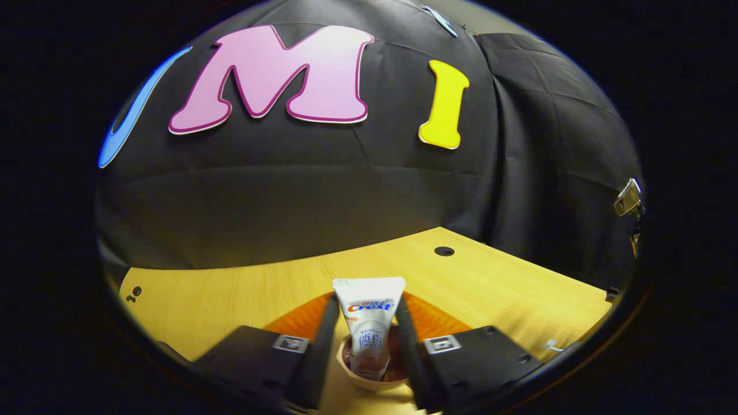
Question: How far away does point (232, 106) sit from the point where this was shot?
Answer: 7.3 inches

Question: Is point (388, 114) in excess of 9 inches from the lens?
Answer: yes

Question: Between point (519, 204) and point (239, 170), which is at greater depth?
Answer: point (519, 204)

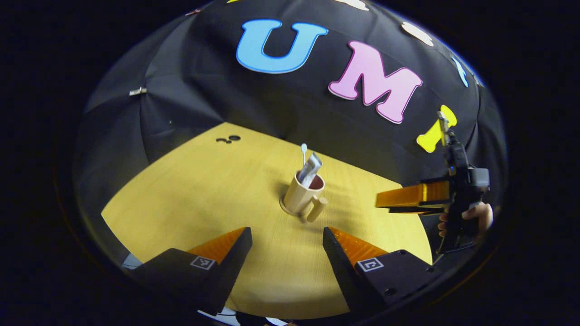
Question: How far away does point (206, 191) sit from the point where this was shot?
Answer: 13.0 inches

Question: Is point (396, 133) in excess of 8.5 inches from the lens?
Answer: yes

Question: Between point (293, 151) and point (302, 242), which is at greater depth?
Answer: point (293, 151)

